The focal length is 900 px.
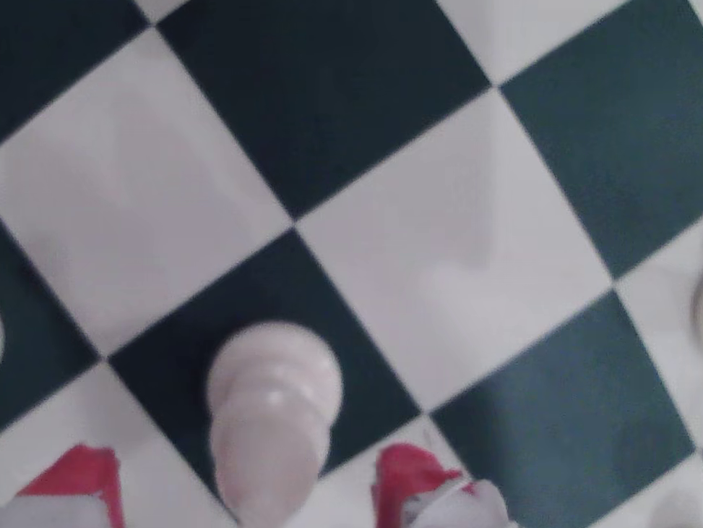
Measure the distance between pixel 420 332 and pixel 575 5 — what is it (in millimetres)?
58

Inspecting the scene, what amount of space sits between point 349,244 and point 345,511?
0.149ft

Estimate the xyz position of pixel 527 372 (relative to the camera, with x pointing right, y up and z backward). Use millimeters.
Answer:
(29, -18, -142)

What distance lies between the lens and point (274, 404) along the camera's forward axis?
12.2 cm

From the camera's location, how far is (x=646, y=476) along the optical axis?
5.82 inches

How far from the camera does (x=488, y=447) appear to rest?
0.145 meters

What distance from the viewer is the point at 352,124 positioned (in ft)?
0.435

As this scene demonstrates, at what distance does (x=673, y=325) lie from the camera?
0.466ft

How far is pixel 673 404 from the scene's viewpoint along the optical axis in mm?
145

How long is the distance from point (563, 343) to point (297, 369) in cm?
4.4

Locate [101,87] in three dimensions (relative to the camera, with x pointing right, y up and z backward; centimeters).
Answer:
(-3.8, 2.7, -12.9)

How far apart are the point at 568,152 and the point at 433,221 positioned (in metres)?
0.024

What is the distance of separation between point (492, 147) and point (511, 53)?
15 mm

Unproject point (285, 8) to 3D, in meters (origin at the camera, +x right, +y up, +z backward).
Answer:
(-0.009, 0.038, -0.128)

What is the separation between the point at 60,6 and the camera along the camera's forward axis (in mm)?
126

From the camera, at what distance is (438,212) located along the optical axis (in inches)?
5.35

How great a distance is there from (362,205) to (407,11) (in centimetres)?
3.0

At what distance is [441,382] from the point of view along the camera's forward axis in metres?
0.142
